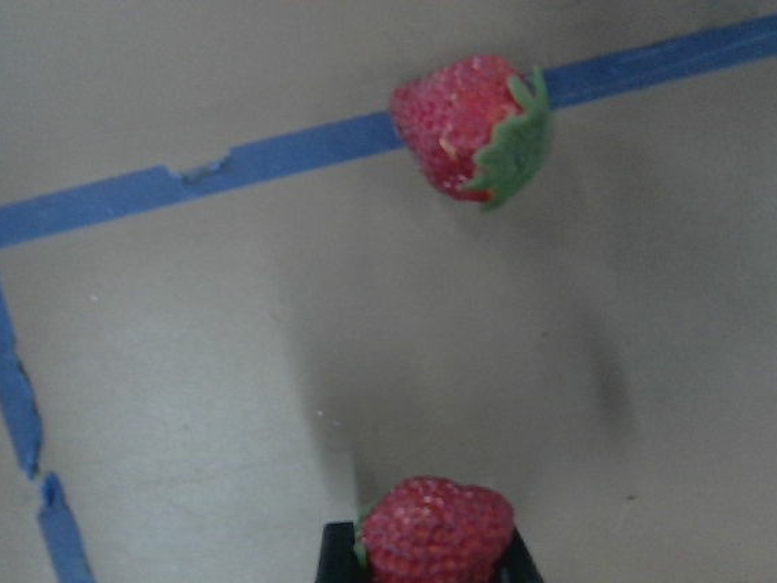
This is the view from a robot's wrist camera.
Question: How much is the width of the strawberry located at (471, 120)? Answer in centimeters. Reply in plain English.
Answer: Best guess: 3.0 centimeters.

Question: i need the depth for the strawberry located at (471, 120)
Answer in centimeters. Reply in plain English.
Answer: 13.2 centimeters from the camera.

